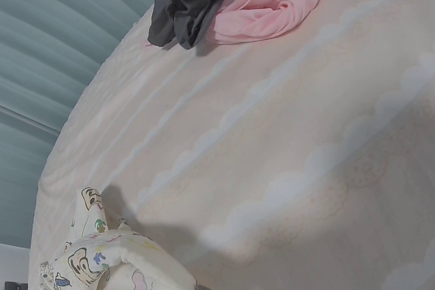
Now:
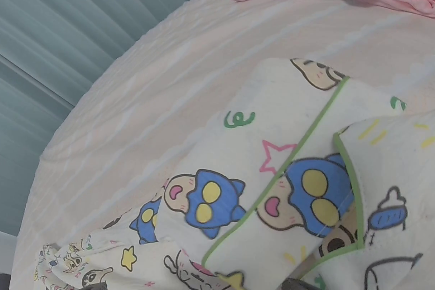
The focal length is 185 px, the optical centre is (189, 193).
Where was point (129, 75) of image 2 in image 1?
[82, 123]
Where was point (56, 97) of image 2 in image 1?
[42, 126]
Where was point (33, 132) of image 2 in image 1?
[29, 159]
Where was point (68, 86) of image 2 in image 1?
[51, 115]
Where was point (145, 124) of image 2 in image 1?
[78, 187]
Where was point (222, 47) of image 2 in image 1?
[113, 121]
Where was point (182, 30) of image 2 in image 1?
[112, 79]
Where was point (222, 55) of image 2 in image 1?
[110, 133]
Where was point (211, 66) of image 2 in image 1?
[104, 144]
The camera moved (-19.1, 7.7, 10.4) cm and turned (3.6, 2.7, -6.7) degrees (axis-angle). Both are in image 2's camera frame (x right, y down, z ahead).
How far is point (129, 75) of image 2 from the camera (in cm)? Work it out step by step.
Same point in image 1: (82, 123)
Lens distortion: too large to triangulate
Estimated depth ≈ 43.0 cm
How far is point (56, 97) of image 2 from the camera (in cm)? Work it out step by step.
Same point in image 1: (42, 126)
Lens distortion: too large to triangulate
Estimated depth ≈ 93.8 cm
